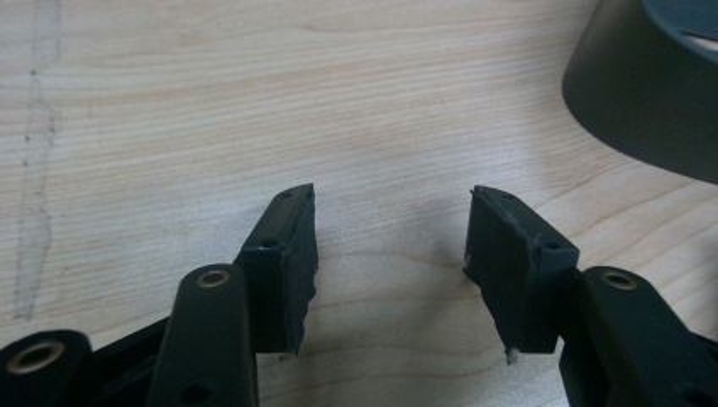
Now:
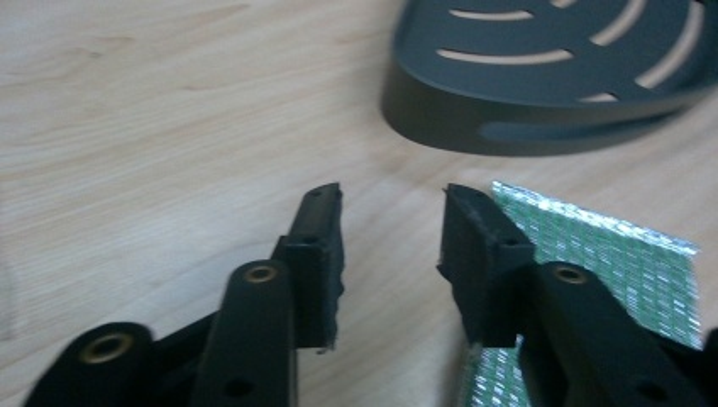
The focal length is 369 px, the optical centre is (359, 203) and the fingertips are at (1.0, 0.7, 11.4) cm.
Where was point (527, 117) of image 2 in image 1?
out of view
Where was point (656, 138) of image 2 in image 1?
out of view
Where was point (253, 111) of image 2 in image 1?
[387, 68]
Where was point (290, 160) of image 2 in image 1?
[428, 139]
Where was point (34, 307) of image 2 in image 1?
[68, 280]
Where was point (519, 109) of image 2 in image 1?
out of view
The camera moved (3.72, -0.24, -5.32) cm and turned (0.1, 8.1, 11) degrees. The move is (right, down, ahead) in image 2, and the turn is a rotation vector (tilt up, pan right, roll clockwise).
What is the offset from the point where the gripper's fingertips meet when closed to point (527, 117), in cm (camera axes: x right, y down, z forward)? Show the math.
Same point in image 1: out of view, so can't triangulate
Depth by eye ~ 17.7 cm
Right of the camera = (x - centre x) * depth / focal length = (527 - 359) * 17.7 / 369 = 8.1 cm
Down from the camera = (y - centre y) * depth / focal length = (117 - 203) * 17.7 / 369 = -4.1 cm
Offset = (right, down, depth) - fingertips = (8.1, -4.1, 17.7) - (1.0, 0.7, 11.4) = (7.1, -4.8, 6.3) cm
Between the fingers? no
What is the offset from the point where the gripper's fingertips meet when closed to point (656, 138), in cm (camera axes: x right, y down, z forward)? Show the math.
Same point in image 1: out of view, so can't triangulate
Depth by eye ~ 20.7 cm
Right of the camera ~ 16.9 cm
Down from the camera ~ -3.7 cm
Offset = (right, down, depth) - fingertips = (16.9, -3.7, 20.7) - (1.0, 0.7, 11.4) = (15.9, -4.4, 9.3) cm
Between the fingers? no
